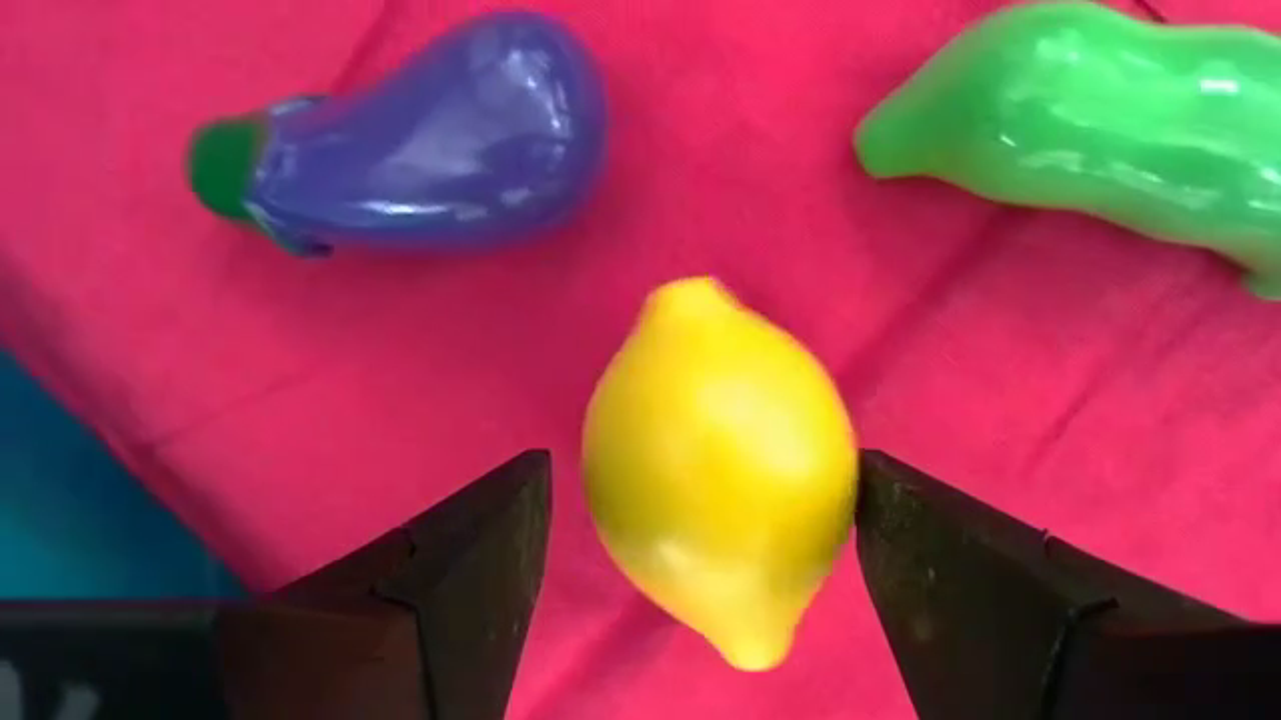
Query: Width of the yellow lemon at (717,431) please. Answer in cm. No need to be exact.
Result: Just about 4 centimetres.
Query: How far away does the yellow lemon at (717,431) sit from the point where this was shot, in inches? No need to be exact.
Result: Its depth is about 3 inches.
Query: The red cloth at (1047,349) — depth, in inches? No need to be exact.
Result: The camera is 4 inches from the red cloth at (1047,349).
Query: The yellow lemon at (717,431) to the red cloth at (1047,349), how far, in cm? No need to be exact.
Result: Just about 7 centimetres.
